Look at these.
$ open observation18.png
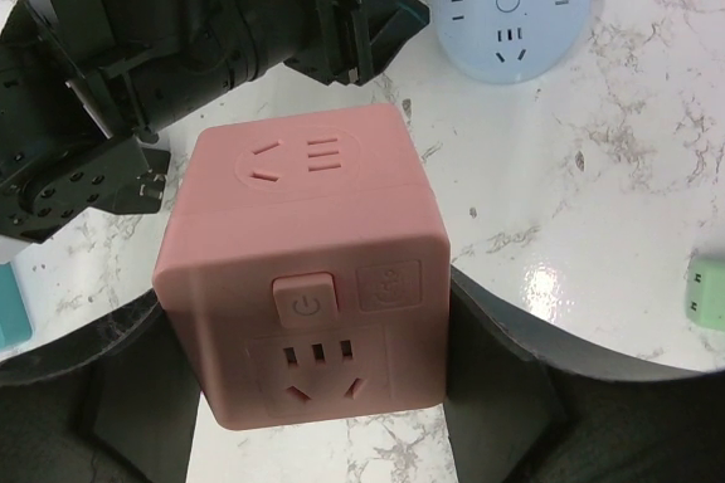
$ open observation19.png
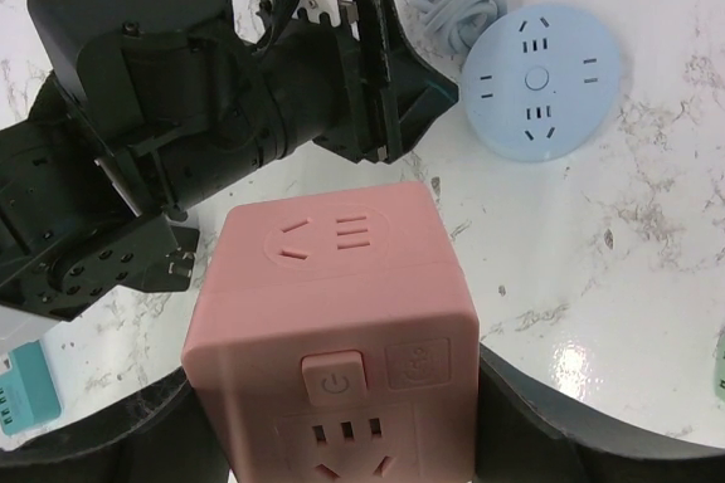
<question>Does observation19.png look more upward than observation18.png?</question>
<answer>Yes</answer>
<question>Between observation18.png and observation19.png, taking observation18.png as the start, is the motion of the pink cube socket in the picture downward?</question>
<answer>Yes</answer>
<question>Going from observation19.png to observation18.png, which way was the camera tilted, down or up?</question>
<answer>Down</answer>
